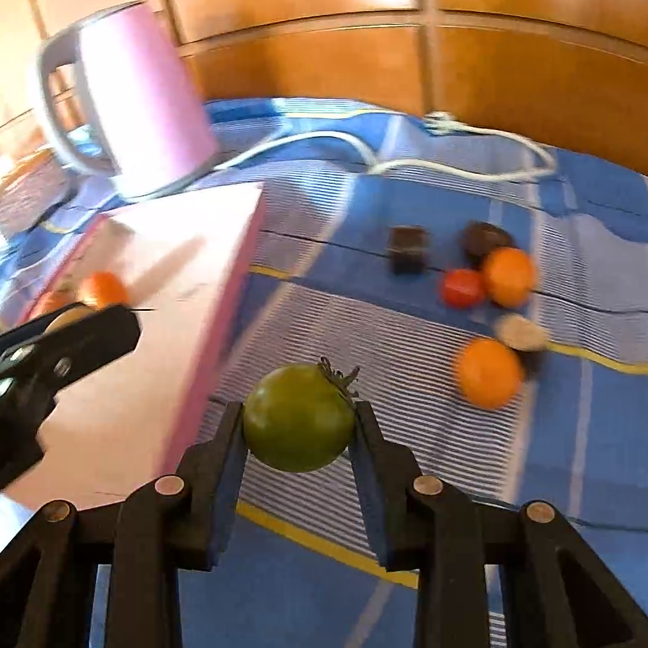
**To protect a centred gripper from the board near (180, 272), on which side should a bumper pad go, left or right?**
Left

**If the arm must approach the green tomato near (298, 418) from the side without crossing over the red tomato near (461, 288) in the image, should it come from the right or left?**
Left

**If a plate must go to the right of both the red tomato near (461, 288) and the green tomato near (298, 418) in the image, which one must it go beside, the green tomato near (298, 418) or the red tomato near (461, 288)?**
The red tomato

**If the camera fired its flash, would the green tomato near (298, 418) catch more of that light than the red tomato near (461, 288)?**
Yes

